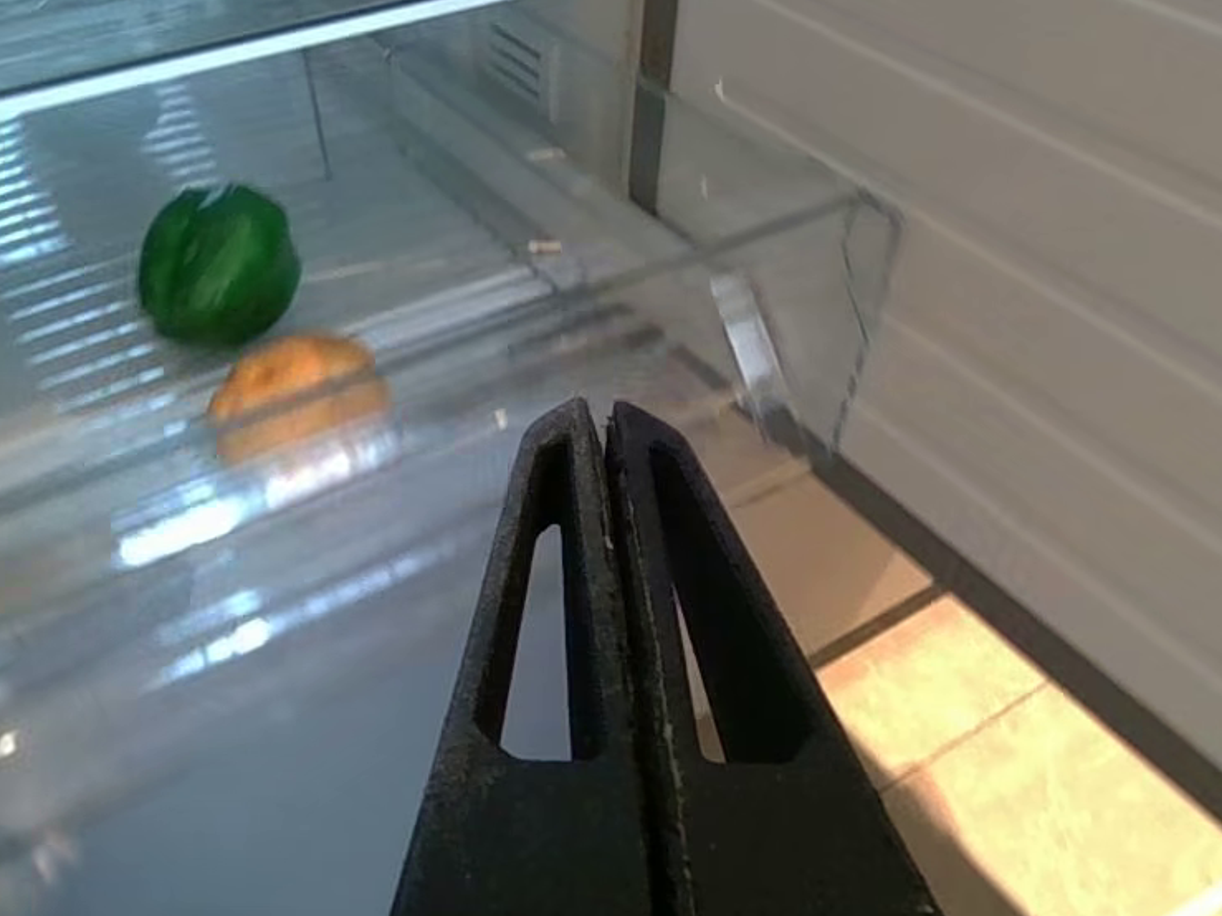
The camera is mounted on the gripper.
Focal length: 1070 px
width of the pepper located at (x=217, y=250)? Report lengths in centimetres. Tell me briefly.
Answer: Somewhere near 8.2 cm.
